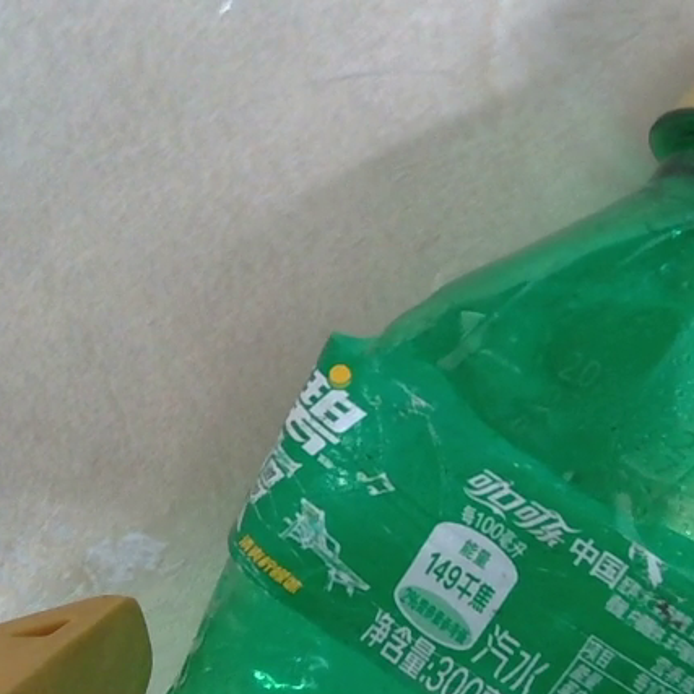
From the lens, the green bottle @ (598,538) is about 6 cm away.
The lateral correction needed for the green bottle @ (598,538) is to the right.
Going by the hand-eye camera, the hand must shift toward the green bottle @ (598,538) up.
